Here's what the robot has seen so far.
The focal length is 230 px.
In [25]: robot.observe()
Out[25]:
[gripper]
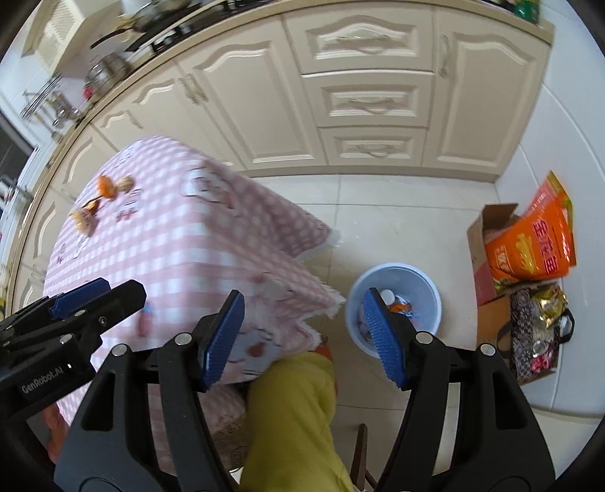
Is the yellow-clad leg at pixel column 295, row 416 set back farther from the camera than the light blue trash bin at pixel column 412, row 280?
No.
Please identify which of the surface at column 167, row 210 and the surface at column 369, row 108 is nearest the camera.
That's the surface at column 167, row 210.
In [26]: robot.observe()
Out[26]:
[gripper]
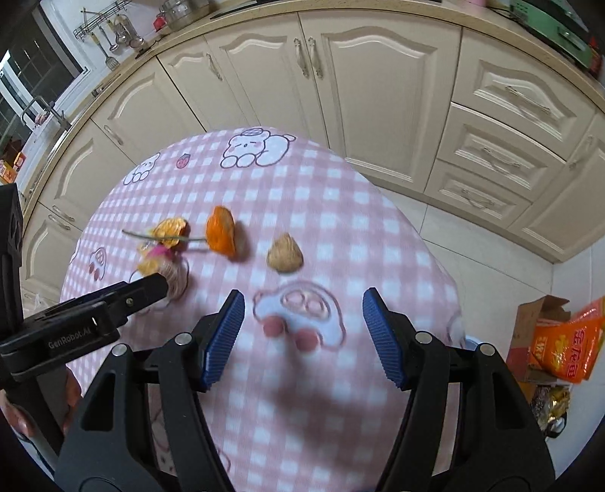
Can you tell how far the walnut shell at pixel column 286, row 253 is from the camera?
That's 16.0 centimetres.
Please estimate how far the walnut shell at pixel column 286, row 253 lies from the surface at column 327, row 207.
Estimated: 5.0 centimetres.
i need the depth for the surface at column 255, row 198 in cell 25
Approximately 31.7 centimetres.
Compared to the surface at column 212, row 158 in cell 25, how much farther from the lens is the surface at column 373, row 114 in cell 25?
By about 42.6 centimetres.
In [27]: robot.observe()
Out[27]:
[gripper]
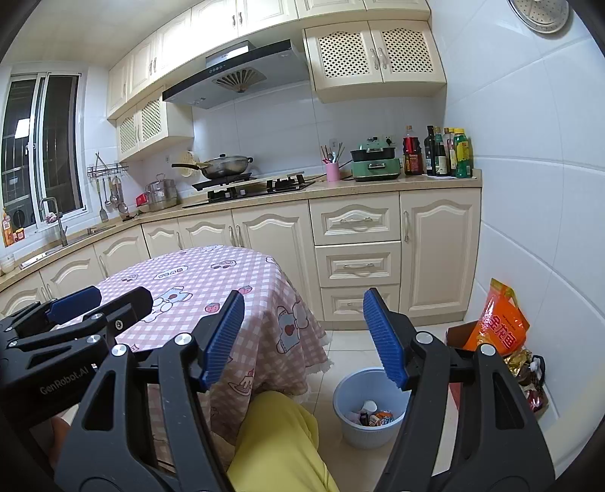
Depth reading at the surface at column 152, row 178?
Somewhere near 189.0 centimetres.
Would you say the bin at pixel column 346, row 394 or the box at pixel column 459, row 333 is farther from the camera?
I think the box.
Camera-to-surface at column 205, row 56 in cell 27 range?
Approximately 107.7 centimetres.
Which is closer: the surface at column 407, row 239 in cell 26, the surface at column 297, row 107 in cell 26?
The surface at column 407, row 239 in cell 26 is nearer.
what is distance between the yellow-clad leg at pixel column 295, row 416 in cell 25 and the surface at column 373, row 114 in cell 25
Best guess: 82.4 centimetres.
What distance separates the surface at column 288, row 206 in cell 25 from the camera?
The depth is 36.6 centimetres.
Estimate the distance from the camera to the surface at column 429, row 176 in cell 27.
I'd say 102.2 centimetres.
